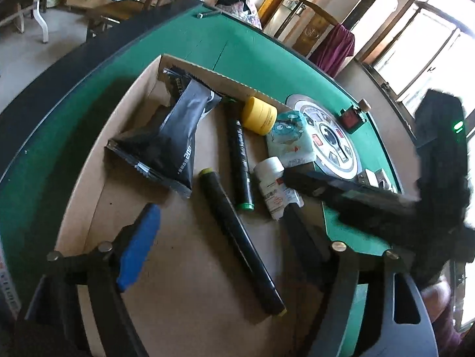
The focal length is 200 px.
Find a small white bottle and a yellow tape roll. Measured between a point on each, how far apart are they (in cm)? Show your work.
Small white bottle: pixel (269, 171), depth ≈ 18.5 cm
Yellow tape roll: pixel (258, 116), depth ≈ 22.0 cm
Difference across the image ≈ 5.8 cm
Depth difference = 22.0 − 18.5 = 3.5 cm
Total distance = √(difference across the image² + depth difference²) = √(5.8² + 3.5²) = 6.8 cm
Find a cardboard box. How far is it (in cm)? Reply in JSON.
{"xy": [193, 303], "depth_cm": 11.6}
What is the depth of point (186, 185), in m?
0.154
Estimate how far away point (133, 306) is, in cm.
9.7
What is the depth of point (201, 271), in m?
0.134
